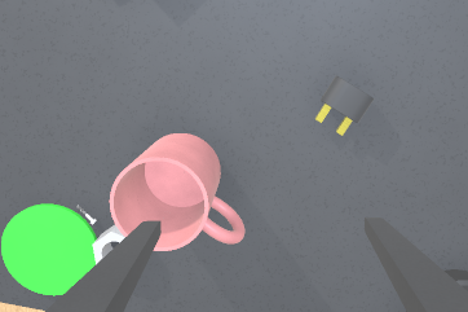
Question: If the end effector should aim straight at the charger at [344, 102], what in-plane move is needed?
Answer: Right by 7.0 cm, then up by 1.4 cm

Question: how far up or down should you move the gripper, in its own frame, to line up on the coaster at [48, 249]?
Answer: Down by 13.3 cm

Question: In the approach direction, what's the distance between the fingertips and the point at [264, 40]?
Answer: 21.5 cm

Question: Along the approach direction, how far is the coaster past the fingertips?
Answer: 21.3 cm

